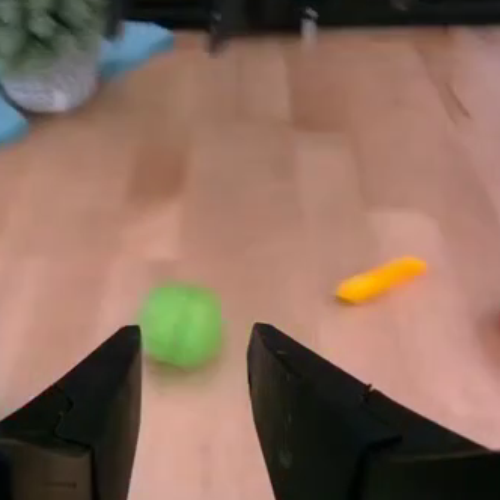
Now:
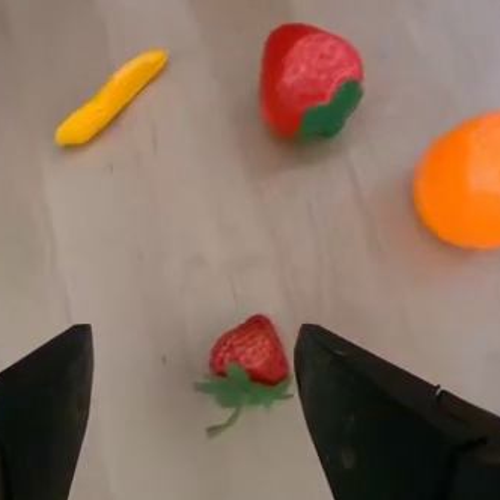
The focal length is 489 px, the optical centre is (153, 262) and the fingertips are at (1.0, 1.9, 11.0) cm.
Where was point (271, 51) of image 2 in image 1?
out of view
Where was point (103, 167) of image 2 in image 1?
[367, 324]
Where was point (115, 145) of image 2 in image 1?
[376, 313]
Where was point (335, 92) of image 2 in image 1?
out of view
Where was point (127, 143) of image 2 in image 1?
[387, 315]
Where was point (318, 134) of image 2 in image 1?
out of view
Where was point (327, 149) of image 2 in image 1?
out of view
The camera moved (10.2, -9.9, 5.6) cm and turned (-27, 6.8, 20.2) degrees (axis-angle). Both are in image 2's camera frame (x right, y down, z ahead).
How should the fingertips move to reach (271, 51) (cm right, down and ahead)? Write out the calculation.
In image 1: out of view, so can't triangulate
Depth by eye: about 19.7 cm
Right of the camera = (x - centre x) * depth / focal length = (271 - 153) * 19.7 / 489 = 4.8 cm
Down from the camera = (y - centre y) * depth / focal length = (51 - 262) * 19.7 / 489 = -8.5 cm
Offset = (right, down, depth) - fingertips = (4.8, -8.5, 19.7) - (1.0, 1.9, 11.0) = (3.8, -10.4, 8.7) cm
Between the fingers? no
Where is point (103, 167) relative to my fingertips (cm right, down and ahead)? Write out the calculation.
In image 1: (367, 324)
Lens distortion: small
Corrected for the turn = (367, 324) rotated by (27, -6.8, -20.2) degrees = (283, 20)
Disparity in x = 283 - 103 = 180 px
Pixels from centre = 283 - 153 = 130 px
Depth = (focal length * move right - pixels from centre * move ahead) / disparity = (489 * 10.2 - 130 * 5.6) / 180 = (4987.8 - 728) / 180 = 4259.8 / 180 = 23.7 cm
Right of the camera = (x - centre x) * depth / focal length = (103 - 153) * 23.7 / 489 = -2.4 cm
Down from the camera = (y - centre y) * depth / focal length = (167 - 262) * 23.7 / 489 = -4.6 cm
Offset = (right, down, depth) - fingertips = (-2.4, -4.6, 23.7) - (1.0, 1.9, 11.0) = (-3.4, -6.5, 12.7) cm
Between the fingers? no
